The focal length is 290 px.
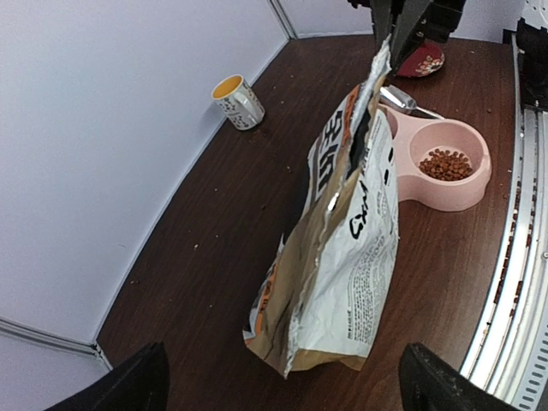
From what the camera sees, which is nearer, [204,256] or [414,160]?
[414,160]

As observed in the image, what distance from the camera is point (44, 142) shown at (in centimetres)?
44.8

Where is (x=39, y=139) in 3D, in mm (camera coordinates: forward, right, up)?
(438, -501, 156)

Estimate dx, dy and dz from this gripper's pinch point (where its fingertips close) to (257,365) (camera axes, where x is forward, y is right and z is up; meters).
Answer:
(0.320, -0.040, -0.185)

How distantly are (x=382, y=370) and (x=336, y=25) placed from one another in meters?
0.944

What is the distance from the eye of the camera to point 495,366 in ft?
0.880

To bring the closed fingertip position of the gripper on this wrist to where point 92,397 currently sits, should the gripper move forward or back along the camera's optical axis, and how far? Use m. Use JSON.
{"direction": "back", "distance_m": 0.037}

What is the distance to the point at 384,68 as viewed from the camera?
0.174 metres

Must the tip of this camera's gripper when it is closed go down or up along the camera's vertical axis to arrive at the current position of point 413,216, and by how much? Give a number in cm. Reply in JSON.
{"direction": "up", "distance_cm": 5.0}

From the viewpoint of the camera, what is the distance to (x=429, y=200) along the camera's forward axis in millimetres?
403

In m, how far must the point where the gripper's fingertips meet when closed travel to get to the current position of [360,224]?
0.111

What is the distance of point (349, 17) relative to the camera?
736 mm

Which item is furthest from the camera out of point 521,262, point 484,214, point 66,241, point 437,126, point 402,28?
point 66,241

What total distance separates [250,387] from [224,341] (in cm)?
9.4

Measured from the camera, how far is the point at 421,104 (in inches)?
20.27

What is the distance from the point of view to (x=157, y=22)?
56.0 centimetres

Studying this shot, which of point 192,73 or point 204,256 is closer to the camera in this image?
point 204,256

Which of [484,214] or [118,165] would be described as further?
[118,165]

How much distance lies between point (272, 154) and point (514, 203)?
0.482 metres

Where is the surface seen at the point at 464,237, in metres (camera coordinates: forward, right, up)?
(0.369, 0.271, -0.034)

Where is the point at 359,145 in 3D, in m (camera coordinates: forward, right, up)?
(0.153, 0.043, 0.039)

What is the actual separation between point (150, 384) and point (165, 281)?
546mm

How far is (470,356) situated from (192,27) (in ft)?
2.976

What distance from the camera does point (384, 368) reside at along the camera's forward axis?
336 mm

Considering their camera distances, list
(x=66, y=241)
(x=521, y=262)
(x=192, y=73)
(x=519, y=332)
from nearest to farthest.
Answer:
1. (x=519, y=332)
2. (x=521, y=262)
3. (x=66, y=241)
4. (x=192, y=73)

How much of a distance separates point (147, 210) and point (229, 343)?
0.421 m

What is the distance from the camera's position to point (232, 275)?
0.516 m
